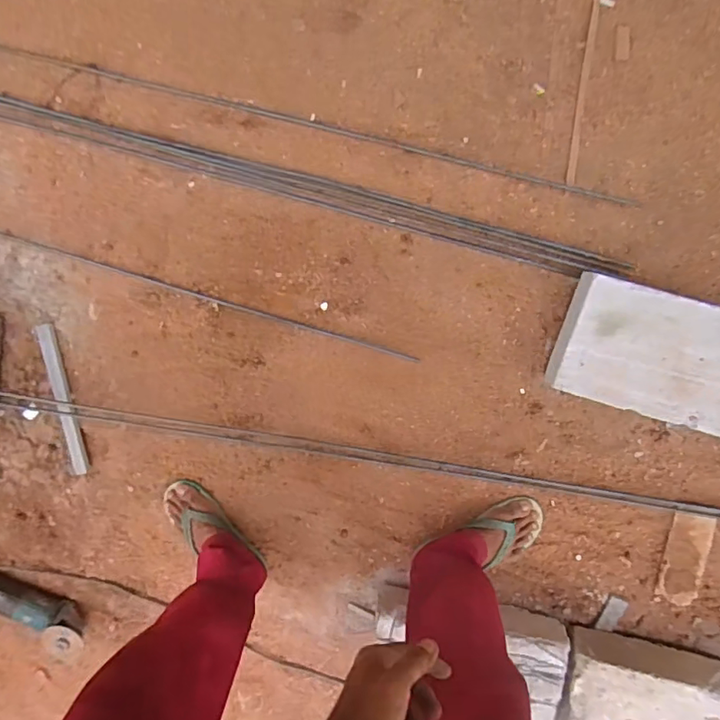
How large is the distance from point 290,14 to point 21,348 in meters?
0.80

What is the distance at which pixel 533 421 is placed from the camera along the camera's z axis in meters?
0.95

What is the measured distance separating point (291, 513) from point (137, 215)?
2.068ft

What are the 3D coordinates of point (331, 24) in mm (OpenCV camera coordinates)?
(-47, -559, 899)

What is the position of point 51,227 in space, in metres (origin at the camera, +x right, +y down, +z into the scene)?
(-0.581, -0.249, 1.020)

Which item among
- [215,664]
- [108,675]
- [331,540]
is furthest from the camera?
[331,540]

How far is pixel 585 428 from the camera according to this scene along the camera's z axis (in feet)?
3.11

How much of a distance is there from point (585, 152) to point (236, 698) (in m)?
1.29

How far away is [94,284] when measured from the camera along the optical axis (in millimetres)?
1018

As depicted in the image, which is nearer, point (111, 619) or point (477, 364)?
point (477, 364)

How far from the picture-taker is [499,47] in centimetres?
89.8

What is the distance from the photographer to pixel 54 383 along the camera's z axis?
41.42 inches

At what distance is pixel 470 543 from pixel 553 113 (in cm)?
75.0

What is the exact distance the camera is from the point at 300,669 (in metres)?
1.13

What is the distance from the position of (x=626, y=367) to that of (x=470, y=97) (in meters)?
0.52

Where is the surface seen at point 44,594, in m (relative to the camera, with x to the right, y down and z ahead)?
(-0.665, 0.495, 1.131)

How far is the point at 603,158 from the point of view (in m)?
0.89

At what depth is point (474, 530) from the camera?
0.96m

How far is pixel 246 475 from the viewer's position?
1.04 m

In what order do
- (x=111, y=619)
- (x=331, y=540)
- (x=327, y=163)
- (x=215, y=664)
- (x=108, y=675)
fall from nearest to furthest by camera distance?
(x=108, y=675) → (x=215, y=664) → (x=327, y=163) → (x=331, y=540) → (x=111, y=619)

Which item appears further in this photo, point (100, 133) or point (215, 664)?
point (100, 133)

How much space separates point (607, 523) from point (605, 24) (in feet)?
2.81

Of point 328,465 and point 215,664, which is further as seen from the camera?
point 328,465
